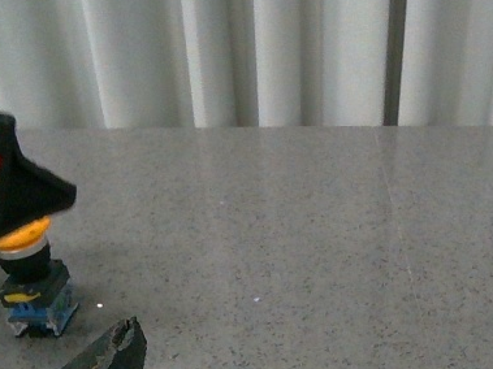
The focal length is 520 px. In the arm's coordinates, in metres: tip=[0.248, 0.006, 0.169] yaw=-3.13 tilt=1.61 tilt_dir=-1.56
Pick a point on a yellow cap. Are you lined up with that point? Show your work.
Yellow cap: at (22, 238)
Spot straight below the gripper: below the picture
Gap right in the picture ≈ -0.167 m
Gap up in the picture ≈ 0.177 m
Picture right, in the arm's axes = (cos(yaw), sin(yaw)) = (cos(-3.13), sin(-3.13)) = (-1.000, -0.012)
Picture up, in the arm's axes = (-sin(yaw), cos(yaw)) = (0.012, -1.000)
Move = gap right × picture right + gap up × picture up = -0.167 × (-1.000, -0.012) + 0.177 × (0.012, -1.000) = (0.169, -0.175) m
New position = tip + move = (0.248, 0.006) + (0.169, -0.175) = (0.417, -0.169) m
Distance to move = √(0.169² + (-0.175)²) = 0.243 m
Lined up (within 0.02 m)? 0.243 ≥ 0.02, so no
